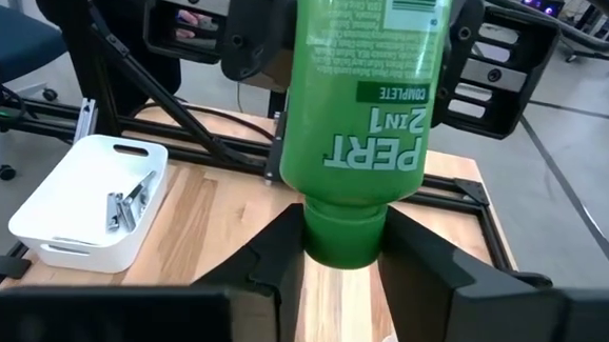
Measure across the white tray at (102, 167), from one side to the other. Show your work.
Physical size ≈ 16.4 cm
Edges: (58, 165), (144, 239)
Size in the image = √((144 − 58)² + (239 − 165)²) = 113 px
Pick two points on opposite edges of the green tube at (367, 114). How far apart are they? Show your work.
Physical size ≈ 3.3 cm
Edges: (288, 107), (429, 121)
Size in the image = √((429 − 288)² + (121 − 107)²) = 142 px
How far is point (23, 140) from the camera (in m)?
1.666
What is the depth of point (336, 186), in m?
0.081
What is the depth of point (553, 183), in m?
2.293
